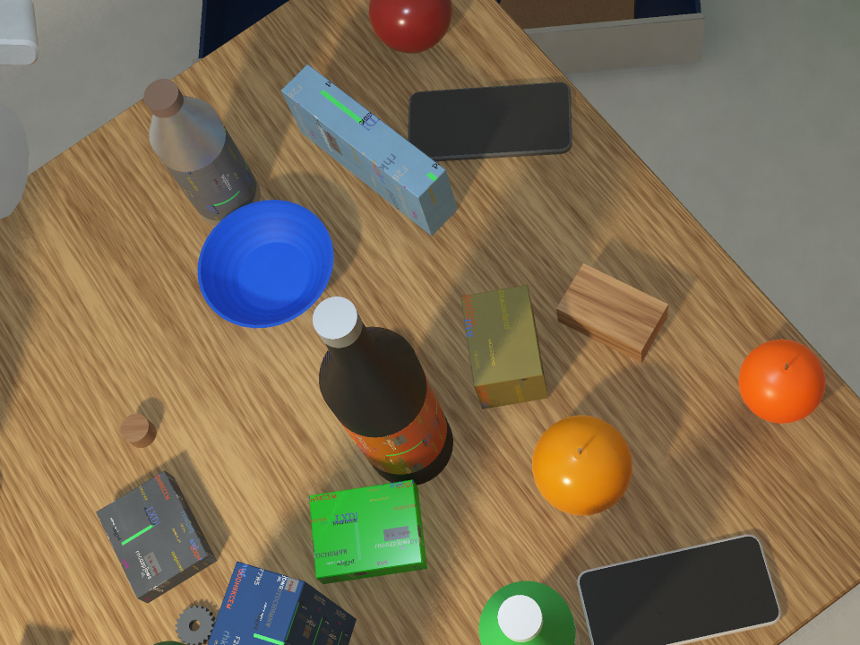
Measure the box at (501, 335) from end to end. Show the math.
True size ≈ 9.9 cm
Opposite edges: (493, 290), (513, 403)
Apparent size = √((513 - 493)² + (403 - 290)²) = 115 px
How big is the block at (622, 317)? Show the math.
True size ≈ 8.7 cm
Opposite edges: (567, 290), (657, 334)
Apparent size = √((657 - 567)² + (334 - 290)²) = 100 px
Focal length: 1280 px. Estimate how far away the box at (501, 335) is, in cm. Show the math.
Depth = focal length · true size / apparent size = 1280 · 9.9 / 115 = 110.2 cm
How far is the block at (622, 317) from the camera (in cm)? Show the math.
Depth = focal length · true size / apparent size = 1280 · 8.7 / 100 = 111.4 cm
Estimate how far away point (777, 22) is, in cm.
223.9
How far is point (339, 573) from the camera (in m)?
1.056
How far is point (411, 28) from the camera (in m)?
1.206
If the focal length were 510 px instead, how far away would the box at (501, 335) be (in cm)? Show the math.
Depth = focal length · true size / apparent size = 510 · 9.9 / 115 = 43.9 cm
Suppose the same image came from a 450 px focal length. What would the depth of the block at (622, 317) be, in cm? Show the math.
Depth = focal length · true size / apparent size = 450 · 8.7 / 100 = 39.1 cm
